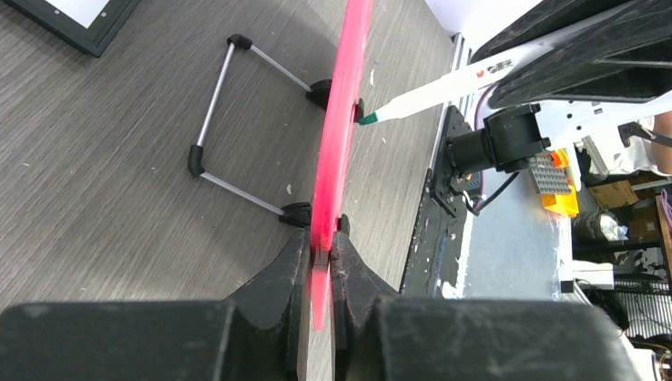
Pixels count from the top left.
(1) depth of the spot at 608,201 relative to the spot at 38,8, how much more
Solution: ~3.716 m.
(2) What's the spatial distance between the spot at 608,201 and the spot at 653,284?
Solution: ~1.077 m.
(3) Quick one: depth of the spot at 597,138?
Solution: ~1.374 m.
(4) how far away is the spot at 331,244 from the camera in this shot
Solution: ~0.129 m.
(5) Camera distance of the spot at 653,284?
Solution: ~3.114 m.
